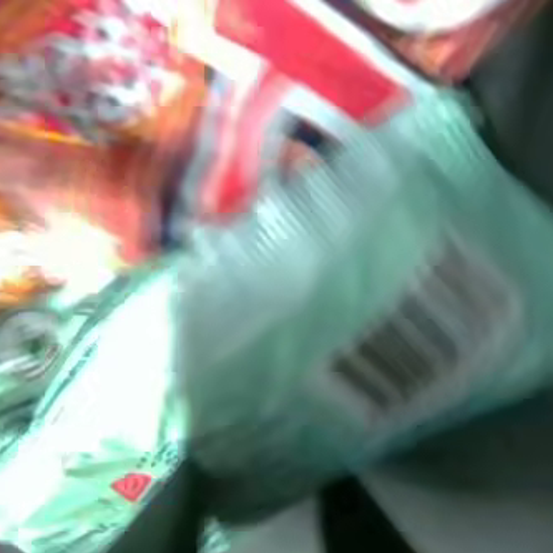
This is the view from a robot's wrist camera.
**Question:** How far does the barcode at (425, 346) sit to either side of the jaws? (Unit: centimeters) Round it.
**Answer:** Right 3 cm

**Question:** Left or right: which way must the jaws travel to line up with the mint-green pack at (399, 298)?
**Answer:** Right

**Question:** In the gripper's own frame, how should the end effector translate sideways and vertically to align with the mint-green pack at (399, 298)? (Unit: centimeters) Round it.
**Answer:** Right 2 cm, up 3 cm

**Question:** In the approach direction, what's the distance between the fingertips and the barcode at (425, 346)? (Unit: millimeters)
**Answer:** 8 mm

